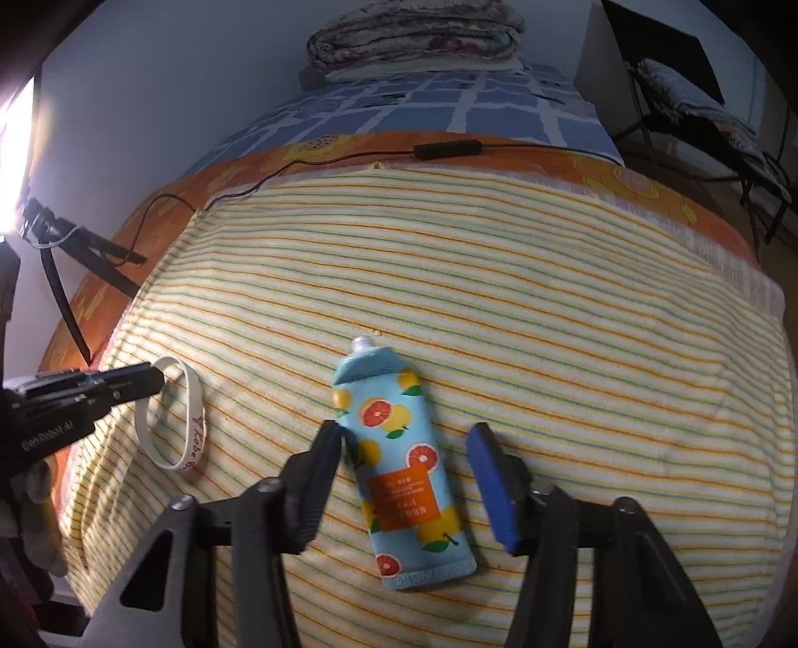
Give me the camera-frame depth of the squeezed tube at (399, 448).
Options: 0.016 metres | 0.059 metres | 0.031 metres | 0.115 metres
0.115 metres
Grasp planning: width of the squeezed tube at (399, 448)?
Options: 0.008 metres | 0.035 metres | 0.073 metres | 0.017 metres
0.035 metres
